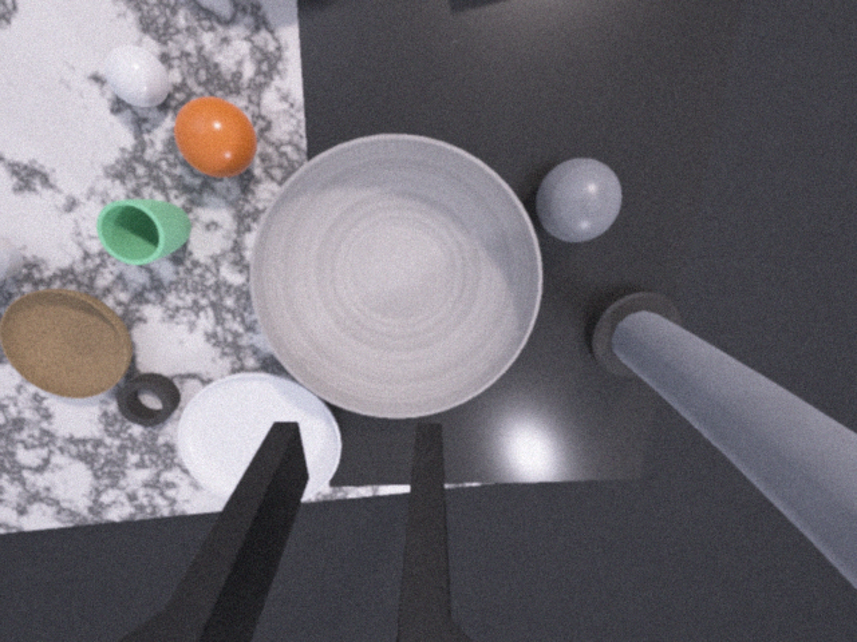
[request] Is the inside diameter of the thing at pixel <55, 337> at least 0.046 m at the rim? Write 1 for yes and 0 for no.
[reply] 1
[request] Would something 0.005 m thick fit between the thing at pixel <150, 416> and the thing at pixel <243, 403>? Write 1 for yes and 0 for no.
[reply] 1
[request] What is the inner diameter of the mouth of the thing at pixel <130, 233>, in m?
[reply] 0.041 m
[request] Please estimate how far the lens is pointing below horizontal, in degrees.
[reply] 71 deg
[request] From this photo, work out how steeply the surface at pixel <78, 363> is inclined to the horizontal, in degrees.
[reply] 25 deg
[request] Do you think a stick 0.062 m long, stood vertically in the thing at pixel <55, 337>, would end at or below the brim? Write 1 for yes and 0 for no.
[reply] 0
